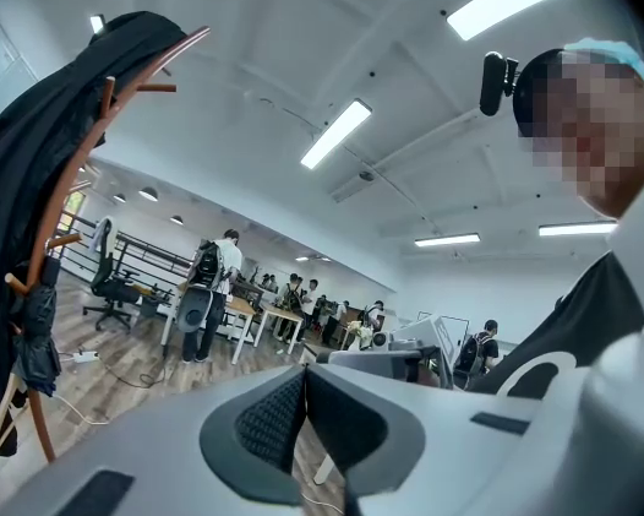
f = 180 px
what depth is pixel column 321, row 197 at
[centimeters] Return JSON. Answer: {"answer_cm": 390.9}
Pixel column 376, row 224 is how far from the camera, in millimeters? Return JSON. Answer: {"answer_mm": 4524}
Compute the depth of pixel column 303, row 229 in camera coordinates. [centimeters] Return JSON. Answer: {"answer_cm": 375.3}
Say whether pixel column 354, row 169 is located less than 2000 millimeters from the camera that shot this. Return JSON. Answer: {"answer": false}
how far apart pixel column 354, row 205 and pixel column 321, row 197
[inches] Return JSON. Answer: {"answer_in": 30.1}
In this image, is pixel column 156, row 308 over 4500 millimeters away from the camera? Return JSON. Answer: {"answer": false}
